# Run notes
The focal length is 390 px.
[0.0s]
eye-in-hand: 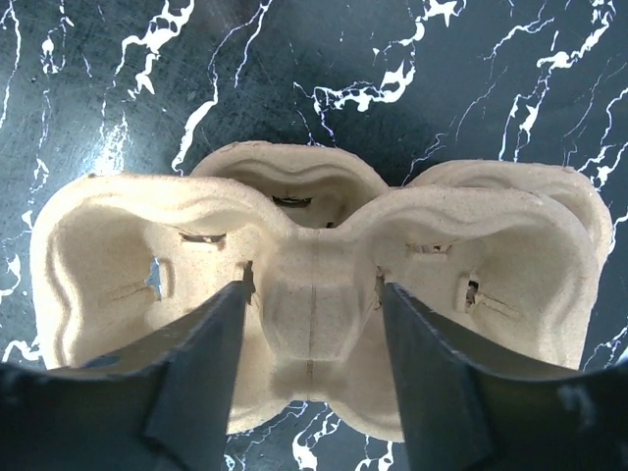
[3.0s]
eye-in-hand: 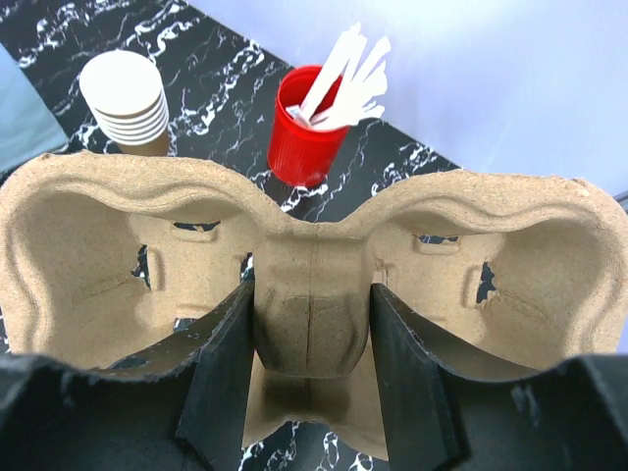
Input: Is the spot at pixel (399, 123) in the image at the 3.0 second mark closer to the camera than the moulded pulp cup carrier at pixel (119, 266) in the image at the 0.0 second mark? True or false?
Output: false
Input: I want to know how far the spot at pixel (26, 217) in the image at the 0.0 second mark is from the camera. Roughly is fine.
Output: ~24 cm
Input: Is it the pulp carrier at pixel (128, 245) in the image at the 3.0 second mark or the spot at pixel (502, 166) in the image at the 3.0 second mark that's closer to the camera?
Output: the pulp carrier at pixel (128, 245) in the image at the 3.0 second mark
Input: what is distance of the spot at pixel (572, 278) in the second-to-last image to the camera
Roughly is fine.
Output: ~14 cm
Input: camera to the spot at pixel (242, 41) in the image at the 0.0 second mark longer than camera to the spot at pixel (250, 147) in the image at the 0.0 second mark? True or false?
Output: true
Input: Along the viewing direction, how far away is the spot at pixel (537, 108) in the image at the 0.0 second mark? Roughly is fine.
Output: ~25 cm
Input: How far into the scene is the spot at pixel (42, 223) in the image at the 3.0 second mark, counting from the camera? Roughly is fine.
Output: ~12 cm
